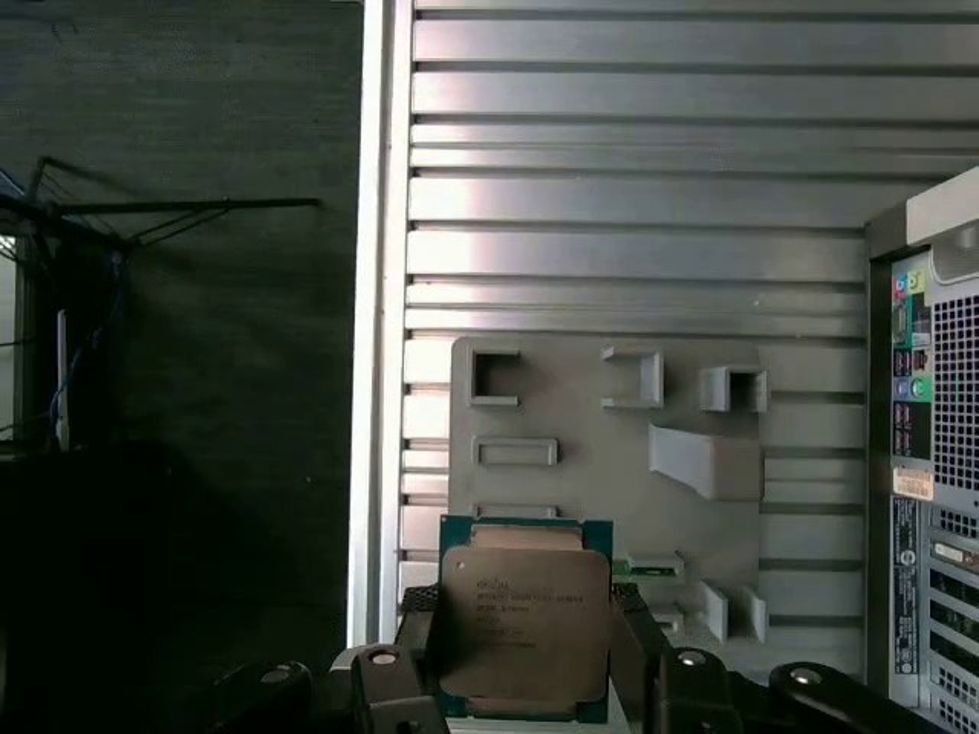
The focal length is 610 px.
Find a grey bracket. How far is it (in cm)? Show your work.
Position in the image: (715, 465)
Edges: (700, 495), (709, 436)
Apparent size = √((709 - 700)² + (495 - 436)²) = 60 px
Actual size ≈ 2.9 cm
Distance = focal length · actual size / apparent size = 610 · 2.9 / 60 = 29.5 cm
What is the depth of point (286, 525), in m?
1.271
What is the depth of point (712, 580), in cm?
42.3
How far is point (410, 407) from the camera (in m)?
0.441
